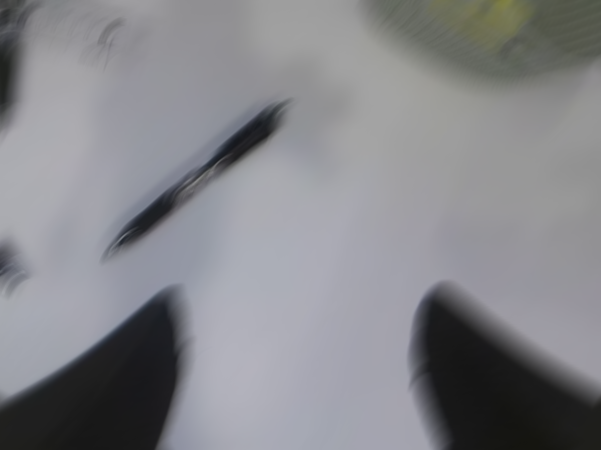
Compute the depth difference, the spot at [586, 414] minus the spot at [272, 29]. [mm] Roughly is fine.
About -257 millimetres.
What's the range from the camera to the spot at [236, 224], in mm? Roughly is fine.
About 316 millimetres.
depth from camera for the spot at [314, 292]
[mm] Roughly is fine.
About 324 millimetres.
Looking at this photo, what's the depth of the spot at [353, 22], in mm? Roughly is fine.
About 333 millimetres.
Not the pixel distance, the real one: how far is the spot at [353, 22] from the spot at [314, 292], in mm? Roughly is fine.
About 196 millimetres.
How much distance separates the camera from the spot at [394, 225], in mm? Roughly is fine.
About 336 millimetres.
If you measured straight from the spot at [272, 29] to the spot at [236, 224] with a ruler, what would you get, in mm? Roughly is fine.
About 139 millimetres.
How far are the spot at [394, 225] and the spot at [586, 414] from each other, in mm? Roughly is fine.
About 271 millimetres.
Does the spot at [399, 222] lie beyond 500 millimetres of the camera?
No.
